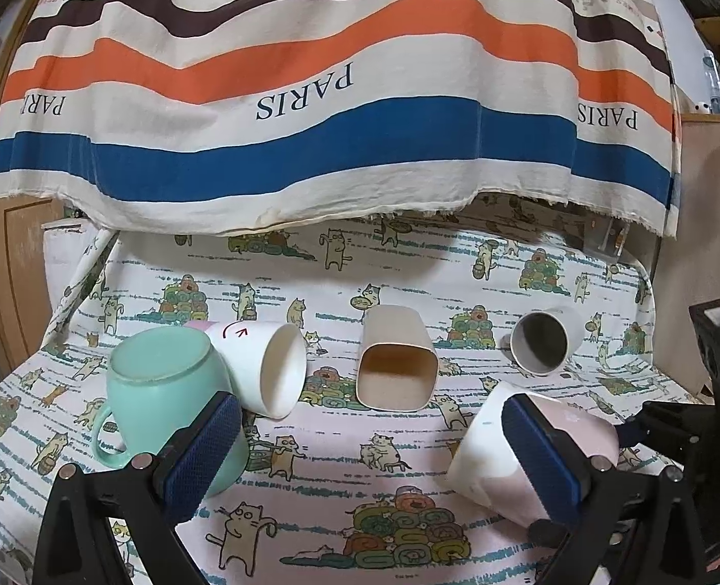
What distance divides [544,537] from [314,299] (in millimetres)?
346

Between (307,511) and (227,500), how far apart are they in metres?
0.05

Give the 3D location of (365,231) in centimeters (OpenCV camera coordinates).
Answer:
(0.6, -7.4, 37.3)

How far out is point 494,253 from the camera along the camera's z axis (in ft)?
1.28

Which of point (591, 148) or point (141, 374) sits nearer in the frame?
point (141, 374)

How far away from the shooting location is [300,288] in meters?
0.39

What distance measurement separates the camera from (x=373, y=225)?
1.224ft

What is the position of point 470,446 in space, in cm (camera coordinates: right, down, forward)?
(6.2, 8.6, 15.3)

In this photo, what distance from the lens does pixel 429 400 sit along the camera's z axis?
26.6 cm

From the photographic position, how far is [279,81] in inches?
11.67

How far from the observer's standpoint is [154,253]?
0.35 m

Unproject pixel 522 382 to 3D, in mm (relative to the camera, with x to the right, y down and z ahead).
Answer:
(193, 106, 325)

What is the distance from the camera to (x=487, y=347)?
15.90 inches

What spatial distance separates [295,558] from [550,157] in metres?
0.44

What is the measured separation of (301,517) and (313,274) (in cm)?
28.1

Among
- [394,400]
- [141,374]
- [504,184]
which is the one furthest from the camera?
[504,184]

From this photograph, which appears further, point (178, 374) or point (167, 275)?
point (167, 275)

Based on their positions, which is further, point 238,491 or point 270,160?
point 270,160

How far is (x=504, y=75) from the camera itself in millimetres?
287

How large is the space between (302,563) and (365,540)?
40 mm

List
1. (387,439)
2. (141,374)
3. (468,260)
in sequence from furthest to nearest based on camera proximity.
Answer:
(468,260) → (387,439) → (141,374)

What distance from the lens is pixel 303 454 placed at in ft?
0.67

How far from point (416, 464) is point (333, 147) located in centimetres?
27.4
